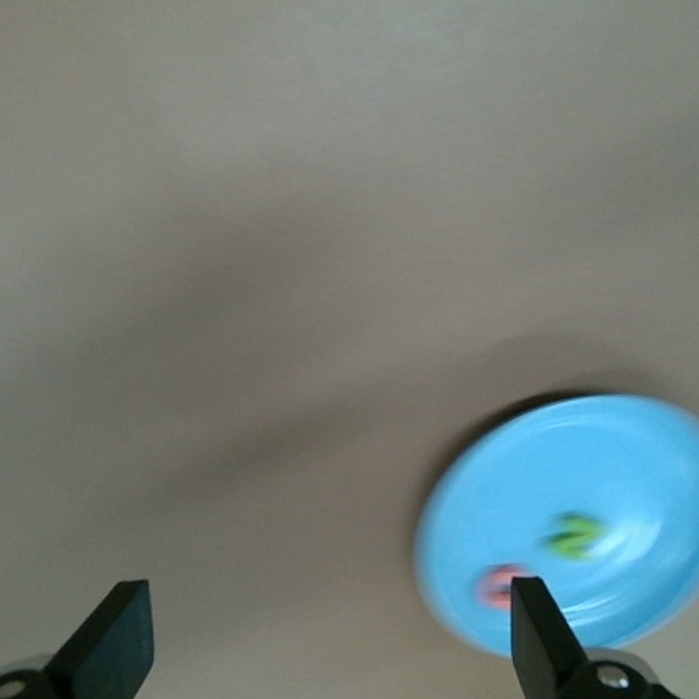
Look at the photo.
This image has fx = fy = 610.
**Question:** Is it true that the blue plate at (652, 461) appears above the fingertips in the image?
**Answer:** Yes.

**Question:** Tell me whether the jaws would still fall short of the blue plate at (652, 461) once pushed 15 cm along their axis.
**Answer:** Yes.

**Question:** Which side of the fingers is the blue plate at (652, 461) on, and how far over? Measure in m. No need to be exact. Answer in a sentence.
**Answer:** The lateral shift required before the jaws line up with the blue plate at (652, 461) is 0.19 m to the right.

